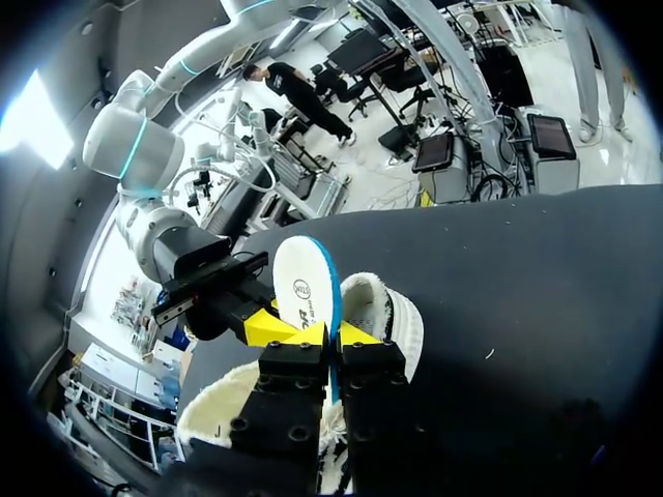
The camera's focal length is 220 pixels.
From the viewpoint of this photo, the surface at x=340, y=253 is 28 cm away.
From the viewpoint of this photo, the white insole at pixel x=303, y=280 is 12 cm away.
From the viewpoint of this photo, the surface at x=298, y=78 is 202 cm away.
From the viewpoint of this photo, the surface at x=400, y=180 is 153 cm away.
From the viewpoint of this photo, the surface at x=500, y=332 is 11 cm away.
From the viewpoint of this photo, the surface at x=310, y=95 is 220 cm away.
